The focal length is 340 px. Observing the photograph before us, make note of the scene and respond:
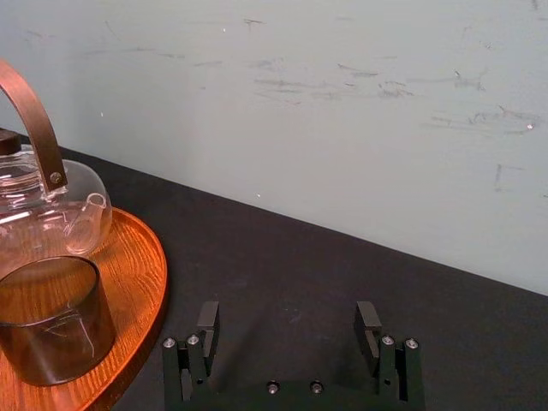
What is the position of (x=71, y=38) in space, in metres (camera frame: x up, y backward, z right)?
(0.255, -0.495, -0.303)

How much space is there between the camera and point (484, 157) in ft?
1.008

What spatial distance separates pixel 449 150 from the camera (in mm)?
318

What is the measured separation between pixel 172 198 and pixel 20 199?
19.6 centimetres

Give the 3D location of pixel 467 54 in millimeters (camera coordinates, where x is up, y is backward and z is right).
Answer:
(132, -282, 162)

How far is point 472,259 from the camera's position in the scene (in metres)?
0.349

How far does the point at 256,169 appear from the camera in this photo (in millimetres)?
433

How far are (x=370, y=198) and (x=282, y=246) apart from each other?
11.2cm

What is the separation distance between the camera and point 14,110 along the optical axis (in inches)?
25.46

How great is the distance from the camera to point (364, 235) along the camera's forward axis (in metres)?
0.398

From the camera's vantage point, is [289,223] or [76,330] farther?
[289,223]

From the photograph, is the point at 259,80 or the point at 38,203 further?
the point at 259,80

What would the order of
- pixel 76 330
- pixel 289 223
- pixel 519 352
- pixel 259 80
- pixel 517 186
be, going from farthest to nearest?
pixel 289 223
pixel 259 80
pixel 517 186
pixel 519 352
pixel 76 330

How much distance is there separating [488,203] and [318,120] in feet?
0.619

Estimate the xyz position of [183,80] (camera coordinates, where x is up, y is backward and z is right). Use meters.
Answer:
(0.167, -0.431, -0.118)

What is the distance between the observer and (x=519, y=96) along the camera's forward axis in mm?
278

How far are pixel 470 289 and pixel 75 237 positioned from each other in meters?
0.372

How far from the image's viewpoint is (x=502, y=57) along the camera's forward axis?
27.3 centimetres

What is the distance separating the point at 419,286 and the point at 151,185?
37.9cm

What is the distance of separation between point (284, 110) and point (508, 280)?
0.296m

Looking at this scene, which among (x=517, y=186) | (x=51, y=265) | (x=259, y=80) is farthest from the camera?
(x=259, y=80)

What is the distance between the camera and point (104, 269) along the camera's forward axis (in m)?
0.322

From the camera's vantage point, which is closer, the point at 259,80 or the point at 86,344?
the point at 86,344
